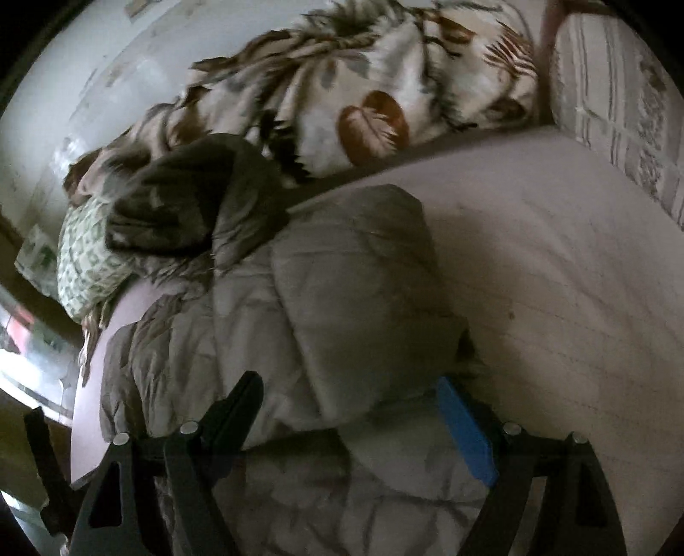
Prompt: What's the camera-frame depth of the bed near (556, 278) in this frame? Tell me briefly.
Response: The bed near (556, 278) sits about 19.1 cm away.

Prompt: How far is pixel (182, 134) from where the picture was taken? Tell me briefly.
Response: That's 32.0 cm.

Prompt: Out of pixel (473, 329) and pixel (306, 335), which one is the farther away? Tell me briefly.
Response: Pixel (473, 329) is the more distant one.

